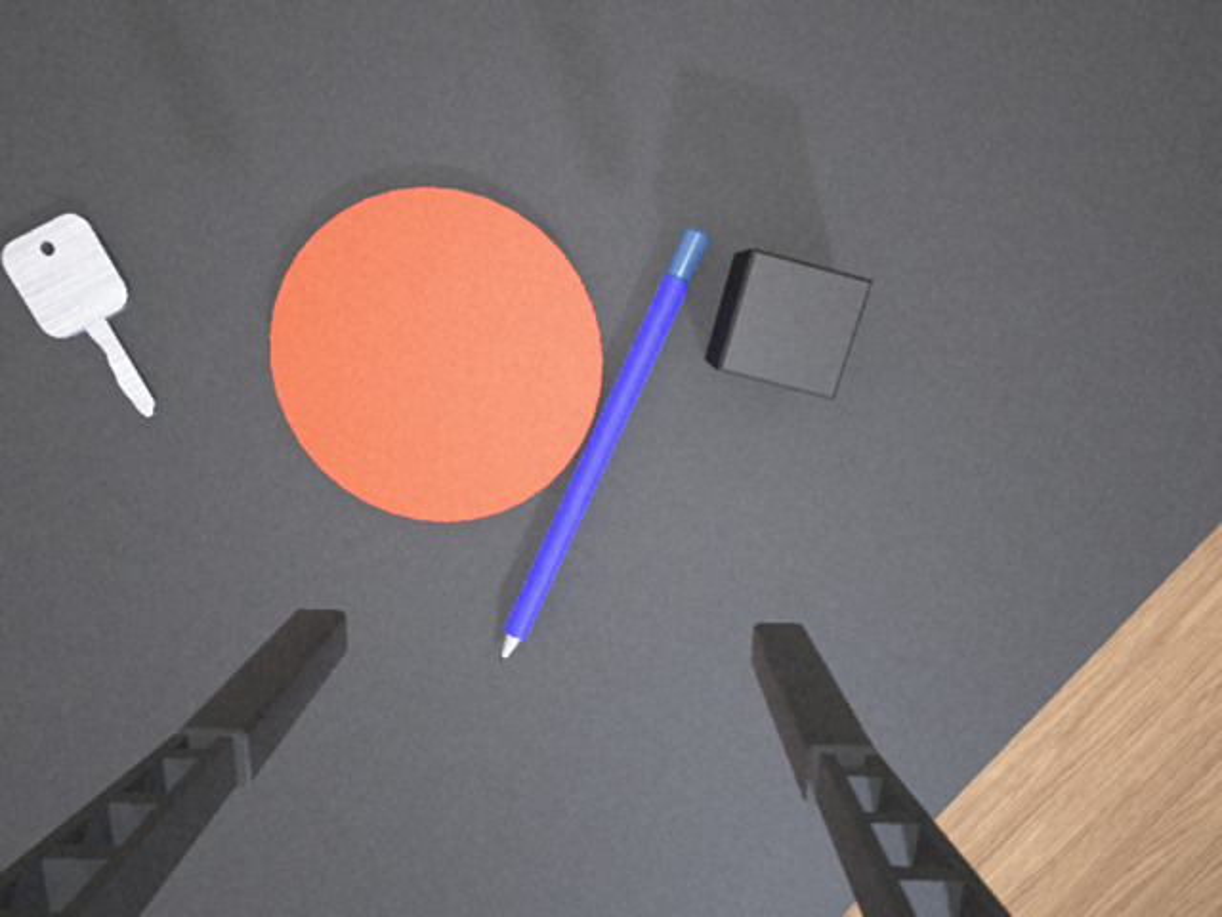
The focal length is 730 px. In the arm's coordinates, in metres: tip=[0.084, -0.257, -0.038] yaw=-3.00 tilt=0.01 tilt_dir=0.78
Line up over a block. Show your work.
Block: at (787, 321)
Where the gripper would land: (568, 540)
Gap right in the image: about 0.052 m
Gap up in the image: about 0.065 m
Image right, in the arm's axes = (cos(yaw), sin(yaw)) = (cos(-3.00), sin(-3.00)) = (-0.990, -0.141)
Image up, in the arm's axes = (-sin(yaw), cos(yaw)) = (0.141, -0.990)
Move = gap right * image right + gap up * image up = 0.052 * (-0.990, -0.141) + 0.065 * (0.141, -0.990) = (-0.042, -0.072) m
Goal = tip + move = (0.084, -0.257) + (-0.042, -0.072) = (0.042, -0.329) m
Distance to move = sqrt((-0.042)^2 + (-0.072)^2) = 0.083 m
Lined up to begin with (within 0.02 m)? 0.083 >= 0.02, so no
